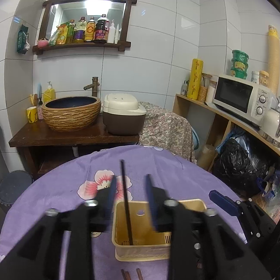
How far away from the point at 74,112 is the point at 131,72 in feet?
2.06

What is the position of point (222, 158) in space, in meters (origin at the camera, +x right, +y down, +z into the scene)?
(0.493, 0.103, 0.672)

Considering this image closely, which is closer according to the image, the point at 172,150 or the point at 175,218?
the point at 175,218

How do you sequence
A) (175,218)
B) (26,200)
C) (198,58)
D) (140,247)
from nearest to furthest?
(175,218), (140,247), (26,200), (198,58)

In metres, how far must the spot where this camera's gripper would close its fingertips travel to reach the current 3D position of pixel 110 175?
0.31

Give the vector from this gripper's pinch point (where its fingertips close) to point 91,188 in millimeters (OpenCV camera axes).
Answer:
(-132, 102, 223)

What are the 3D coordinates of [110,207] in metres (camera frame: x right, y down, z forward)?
(-0.020, 0.046, 0.079)

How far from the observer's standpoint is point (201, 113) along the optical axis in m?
1.14

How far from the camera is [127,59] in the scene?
916 mm

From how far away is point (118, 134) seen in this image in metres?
0.69

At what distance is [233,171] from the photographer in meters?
0.58

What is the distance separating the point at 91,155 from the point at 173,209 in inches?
16.88

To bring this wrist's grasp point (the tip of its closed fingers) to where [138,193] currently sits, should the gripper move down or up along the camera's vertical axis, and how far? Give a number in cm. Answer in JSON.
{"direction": "down", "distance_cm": 11.8}

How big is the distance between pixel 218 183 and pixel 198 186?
11.2 cm

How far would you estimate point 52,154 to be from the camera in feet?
2.78

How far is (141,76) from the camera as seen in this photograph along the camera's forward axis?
1.02 m

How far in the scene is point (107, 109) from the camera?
2.033ft

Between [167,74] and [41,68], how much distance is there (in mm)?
1075

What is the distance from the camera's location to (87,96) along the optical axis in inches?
37.74

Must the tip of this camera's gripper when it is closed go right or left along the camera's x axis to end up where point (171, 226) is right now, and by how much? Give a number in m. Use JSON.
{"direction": "right", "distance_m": 0.029}

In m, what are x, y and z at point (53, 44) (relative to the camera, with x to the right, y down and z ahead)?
(-0.588, -0.687, 0.590)

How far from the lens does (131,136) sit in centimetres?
72.0

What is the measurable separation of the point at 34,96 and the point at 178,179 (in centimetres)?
110.2

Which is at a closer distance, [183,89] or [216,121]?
[216,121]

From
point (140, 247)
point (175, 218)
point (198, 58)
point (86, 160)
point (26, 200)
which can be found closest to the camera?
point (175, 218)

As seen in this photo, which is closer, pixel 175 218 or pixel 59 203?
pixel 175 218

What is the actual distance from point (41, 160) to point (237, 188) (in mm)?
1296
